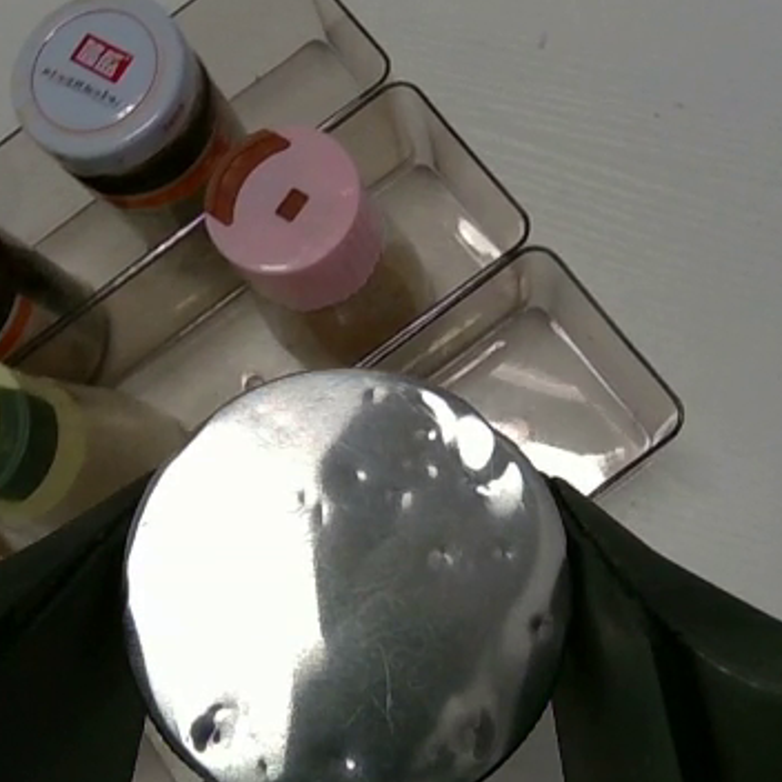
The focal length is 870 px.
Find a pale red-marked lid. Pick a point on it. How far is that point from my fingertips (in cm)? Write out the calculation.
Where the fingertips would meet: pixel (356, 496), depth ≈ 14.9 cm
Pale red-marked lid: pixel (292, 218), depth ≈ 24.7 cm
Forward = object depth − fingertip depth = 24.7 − 14.9 = 9.8 cm
Right of the fingertips ≈ -2.2 cm
Down from the fingertips ≈ -6.8 cm
Total distance = √(forward² + right² + down²) = √(9.8² + (-2.2)² + (-6.8)²) = 12.1 cm
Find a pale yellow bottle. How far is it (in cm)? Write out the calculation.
Location: (21, 452)
Opposite edges: (10, 530), (49, 381)
Size in the image = √((49 − 10)² + (530 − 381)²) = 154 px
True size ≈ 4.8 cm
Depth = focal length × true size ÷ size in the image = 870 × 4.8 ÷ 154 = 27.1 cm
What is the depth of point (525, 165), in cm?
35.8
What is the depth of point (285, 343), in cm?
34.1
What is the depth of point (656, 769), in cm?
8.2
